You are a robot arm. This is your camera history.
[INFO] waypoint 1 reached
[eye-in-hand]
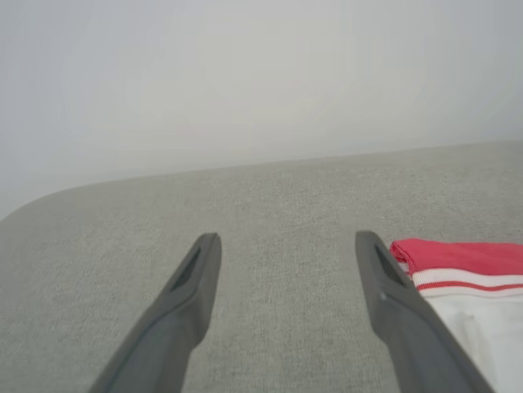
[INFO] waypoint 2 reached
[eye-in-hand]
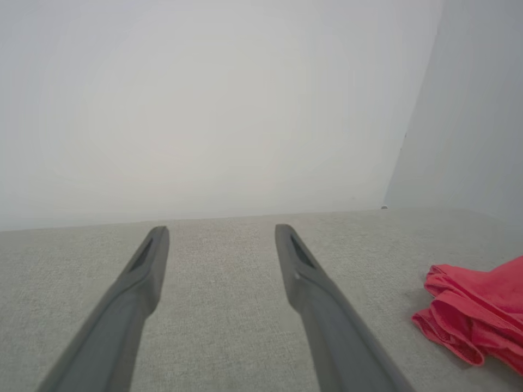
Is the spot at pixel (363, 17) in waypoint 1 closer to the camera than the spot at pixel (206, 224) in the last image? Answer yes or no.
No.
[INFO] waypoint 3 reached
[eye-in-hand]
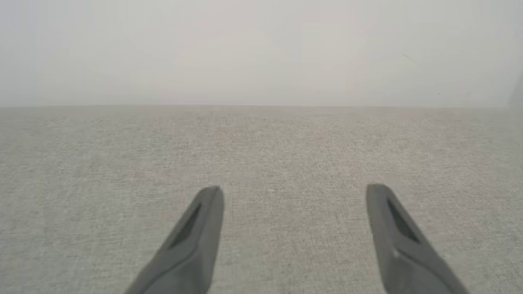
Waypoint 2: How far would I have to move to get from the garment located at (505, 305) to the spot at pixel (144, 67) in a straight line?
58.4 centimeters.
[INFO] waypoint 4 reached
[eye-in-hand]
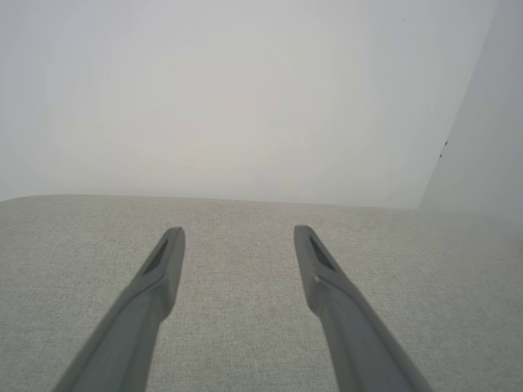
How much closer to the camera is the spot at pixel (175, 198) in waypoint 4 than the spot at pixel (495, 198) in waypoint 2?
12.3 centimeters.
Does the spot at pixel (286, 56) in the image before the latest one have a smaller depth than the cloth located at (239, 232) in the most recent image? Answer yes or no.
No.
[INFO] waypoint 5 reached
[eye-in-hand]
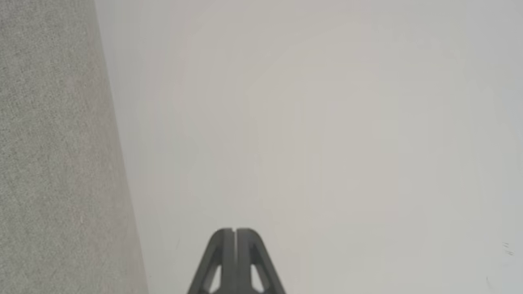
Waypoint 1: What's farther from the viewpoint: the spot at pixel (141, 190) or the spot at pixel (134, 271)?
The spot at pixel (141, 190).
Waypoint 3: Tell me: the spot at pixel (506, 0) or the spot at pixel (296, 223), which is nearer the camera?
The spot at pixel (296, 223).
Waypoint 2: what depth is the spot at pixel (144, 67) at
45.7 centimeters.
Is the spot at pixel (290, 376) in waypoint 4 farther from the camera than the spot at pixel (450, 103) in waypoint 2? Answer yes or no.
No.
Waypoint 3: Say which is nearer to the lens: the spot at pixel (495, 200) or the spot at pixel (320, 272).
The spot at pixel (320, 272).
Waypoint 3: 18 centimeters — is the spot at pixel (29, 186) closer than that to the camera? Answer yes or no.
No.
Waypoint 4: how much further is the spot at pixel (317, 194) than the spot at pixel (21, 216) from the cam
35.3 centimeters.
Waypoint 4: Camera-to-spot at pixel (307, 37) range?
57.8 centimeters.
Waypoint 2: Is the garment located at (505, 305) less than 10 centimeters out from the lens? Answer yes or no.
No.
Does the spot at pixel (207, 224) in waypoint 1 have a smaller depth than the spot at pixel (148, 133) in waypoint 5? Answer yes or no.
Yes.
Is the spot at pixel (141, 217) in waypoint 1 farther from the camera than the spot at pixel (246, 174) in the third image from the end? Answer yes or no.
Yes.
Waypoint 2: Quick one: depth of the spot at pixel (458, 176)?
67.6 centimeters.
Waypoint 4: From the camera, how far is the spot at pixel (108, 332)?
6.1 centimeters.
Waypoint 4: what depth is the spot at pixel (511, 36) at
63.9 centimeters.
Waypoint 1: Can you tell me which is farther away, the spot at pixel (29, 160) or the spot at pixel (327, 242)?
The spot at pixel (29, 160).
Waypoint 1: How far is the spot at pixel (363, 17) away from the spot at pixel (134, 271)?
47.8 centimeters.
